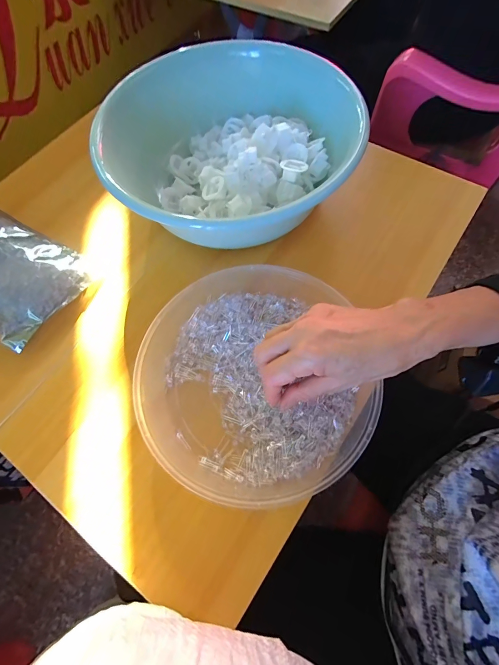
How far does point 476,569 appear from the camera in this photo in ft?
0.86

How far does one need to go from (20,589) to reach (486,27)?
1783mm

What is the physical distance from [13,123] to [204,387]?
33.11 inches

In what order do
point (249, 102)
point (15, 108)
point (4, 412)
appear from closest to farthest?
point (4, 412), point (249, 102), point (15, 108)

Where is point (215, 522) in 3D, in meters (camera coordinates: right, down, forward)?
(-0.033, 0.181, 0.302)

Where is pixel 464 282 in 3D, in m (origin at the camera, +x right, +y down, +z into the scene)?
(0.656, -0.151, 0.978)

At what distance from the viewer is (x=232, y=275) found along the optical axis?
1.133ft

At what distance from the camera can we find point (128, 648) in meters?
0.19

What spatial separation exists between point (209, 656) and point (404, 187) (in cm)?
49.8

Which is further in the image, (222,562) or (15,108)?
(15,108)

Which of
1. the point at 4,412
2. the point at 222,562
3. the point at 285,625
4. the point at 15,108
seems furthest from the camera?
the point at 15,108

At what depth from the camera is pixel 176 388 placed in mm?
334

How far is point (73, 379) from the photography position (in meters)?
0.35

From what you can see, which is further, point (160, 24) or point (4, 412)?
point (160, 24)

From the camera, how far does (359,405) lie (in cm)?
30.9

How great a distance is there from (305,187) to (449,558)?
1.385ft

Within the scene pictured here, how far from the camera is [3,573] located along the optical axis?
2.404 feet

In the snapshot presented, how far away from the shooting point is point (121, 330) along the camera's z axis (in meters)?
0.37

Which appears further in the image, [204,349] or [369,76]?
[369,76]

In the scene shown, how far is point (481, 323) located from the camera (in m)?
0.24

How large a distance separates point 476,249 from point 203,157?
3.152ft

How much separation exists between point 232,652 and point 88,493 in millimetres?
185

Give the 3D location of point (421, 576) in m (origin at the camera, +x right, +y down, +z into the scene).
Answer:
(0.166, 0.235, 0.305)
